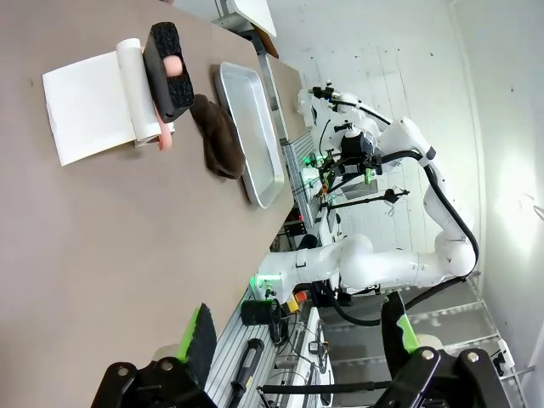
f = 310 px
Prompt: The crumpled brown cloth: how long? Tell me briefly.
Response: Somewhere around 171 mm.

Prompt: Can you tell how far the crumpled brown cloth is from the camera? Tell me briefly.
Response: Roughly 571 mm from the viewpoint.

